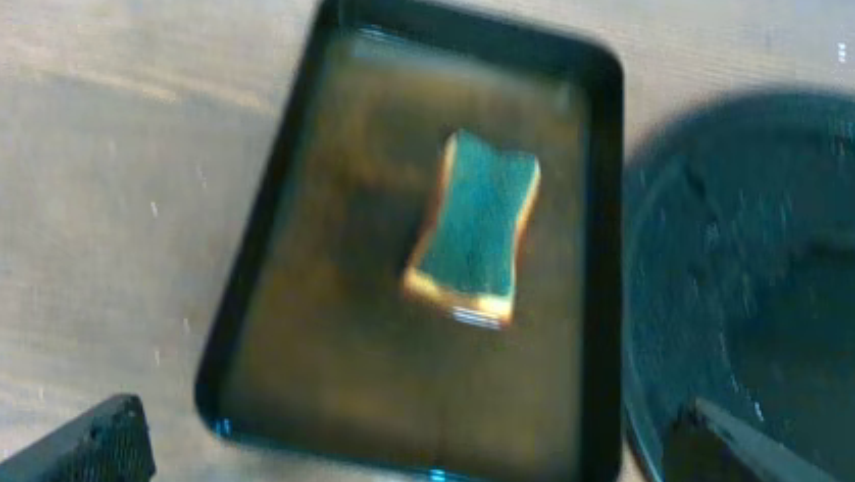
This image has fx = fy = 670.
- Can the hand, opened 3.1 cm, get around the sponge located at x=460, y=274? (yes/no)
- No.
